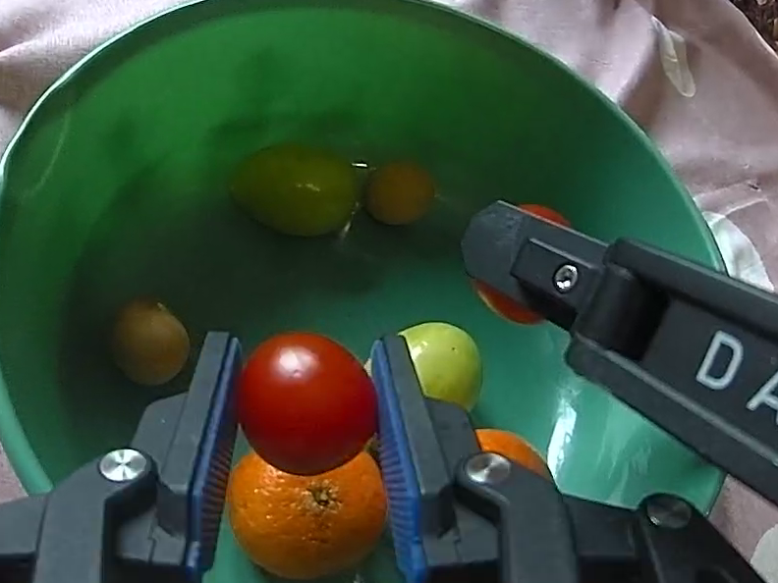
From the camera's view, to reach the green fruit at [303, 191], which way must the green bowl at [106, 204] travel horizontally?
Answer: Right
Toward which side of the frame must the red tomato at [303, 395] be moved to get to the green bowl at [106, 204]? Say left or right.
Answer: Left
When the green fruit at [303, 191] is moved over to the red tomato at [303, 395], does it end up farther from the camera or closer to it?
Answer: Closer
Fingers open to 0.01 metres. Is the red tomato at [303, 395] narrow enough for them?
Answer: No
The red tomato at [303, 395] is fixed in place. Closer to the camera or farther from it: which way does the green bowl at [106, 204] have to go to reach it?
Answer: Closer
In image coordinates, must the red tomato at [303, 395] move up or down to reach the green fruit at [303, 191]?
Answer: Up
